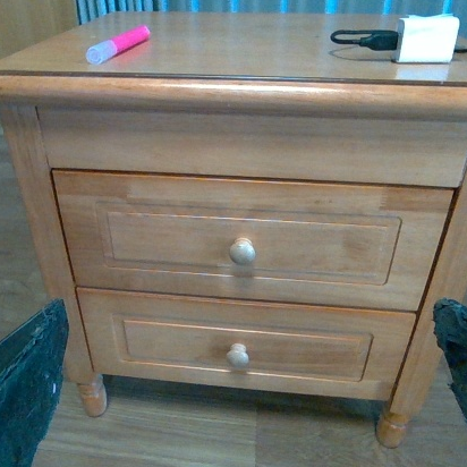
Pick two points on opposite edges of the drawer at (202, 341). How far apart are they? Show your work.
Actual span ≈ 37.5 cm
Opposite edges: (86, 333), (403, 357)
Span in the image = √((403 - 86)² + (357 - 333)²) = 318 px
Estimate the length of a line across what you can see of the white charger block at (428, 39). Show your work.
Actual span ≈ 5.1 cm
Opposite edges: (399, 39), (456, 39)
Span in the image = 456 - 399 = 57 px
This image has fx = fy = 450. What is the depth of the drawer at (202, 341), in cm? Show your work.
Distance = focal length × actual span / span in the image = 450 × 37.5 / 318 = 53.1 cm
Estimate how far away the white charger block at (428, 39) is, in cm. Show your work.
Distance = focal length × actual span / span in the image = 450 × 5.1 / 57 = 40.3 cm
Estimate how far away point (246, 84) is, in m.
0.364
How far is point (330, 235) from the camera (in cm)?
43.5
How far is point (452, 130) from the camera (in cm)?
36.7
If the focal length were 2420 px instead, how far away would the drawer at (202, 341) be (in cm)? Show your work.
Distance = focal length × actual span / span in the image = 2420 × 37.5 / 318 = 285.4 cm
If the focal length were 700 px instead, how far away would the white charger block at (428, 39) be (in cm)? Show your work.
Distance = focal length × actual span / span in the image = 700 × 5.1 / 57 = 62.6 cm
